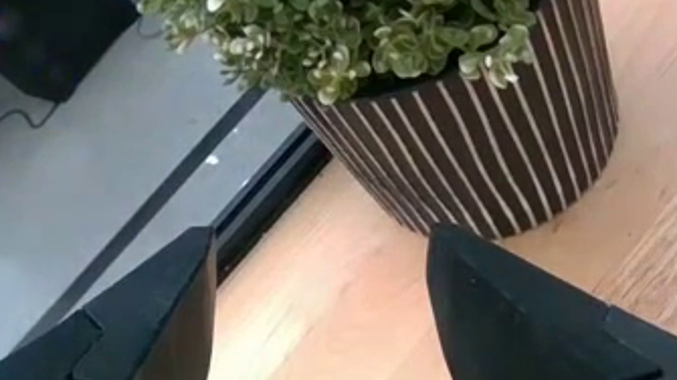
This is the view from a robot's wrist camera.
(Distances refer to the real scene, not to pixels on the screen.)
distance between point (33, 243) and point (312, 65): 1853 mm
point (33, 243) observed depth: 1832 mm
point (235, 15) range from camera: 193 mm
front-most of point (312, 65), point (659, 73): point (312, 65)
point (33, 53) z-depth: 2025 mm
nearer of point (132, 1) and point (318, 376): point (318, 376)
